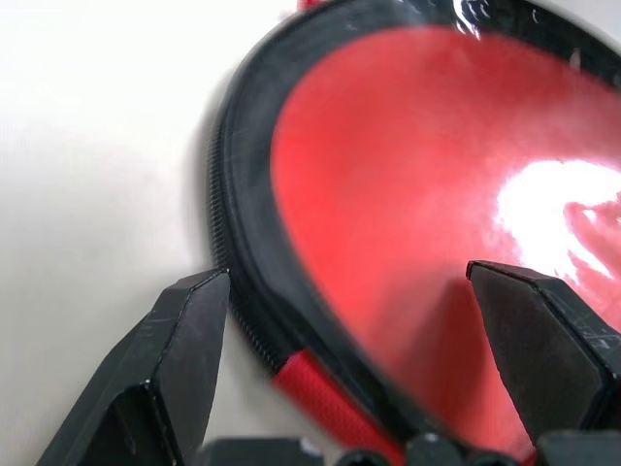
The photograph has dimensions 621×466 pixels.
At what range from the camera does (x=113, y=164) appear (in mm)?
120

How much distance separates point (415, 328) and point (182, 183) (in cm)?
8.3

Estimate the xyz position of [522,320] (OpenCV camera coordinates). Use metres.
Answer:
(0.044, 0.018, 0.080)

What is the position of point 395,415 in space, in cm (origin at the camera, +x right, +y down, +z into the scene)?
(1.9, 4.1, 8.7)

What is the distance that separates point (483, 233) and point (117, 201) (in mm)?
114

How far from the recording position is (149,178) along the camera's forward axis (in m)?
0.12

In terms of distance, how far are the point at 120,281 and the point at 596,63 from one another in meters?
0.22

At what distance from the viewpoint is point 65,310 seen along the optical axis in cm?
10.0

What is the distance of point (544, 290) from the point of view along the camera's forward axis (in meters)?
0.07

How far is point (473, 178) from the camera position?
13.2cm

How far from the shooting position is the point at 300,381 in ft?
0.29

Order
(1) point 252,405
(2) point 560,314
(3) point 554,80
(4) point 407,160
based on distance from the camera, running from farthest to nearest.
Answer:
(3) point 554,80 > (4) point 407,160 > (1) point 252,405 > (2) point 560,314

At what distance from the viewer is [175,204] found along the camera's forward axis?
0.390 ft

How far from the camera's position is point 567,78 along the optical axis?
0.554ft

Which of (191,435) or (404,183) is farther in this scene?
(404,183)

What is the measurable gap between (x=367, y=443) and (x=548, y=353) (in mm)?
42

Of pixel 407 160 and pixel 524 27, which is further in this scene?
pixel 524 27

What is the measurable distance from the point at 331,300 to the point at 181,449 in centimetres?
4.8

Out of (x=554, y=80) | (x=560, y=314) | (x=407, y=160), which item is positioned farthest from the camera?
(x=554, y=80)

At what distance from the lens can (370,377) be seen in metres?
0.09

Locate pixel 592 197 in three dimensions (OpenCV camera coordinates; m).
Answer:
(0.103, -0.014, 0.140)

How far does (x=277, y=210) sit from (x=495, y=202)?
0.07 m

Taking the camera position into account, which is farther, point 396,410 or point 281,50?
point 281,50
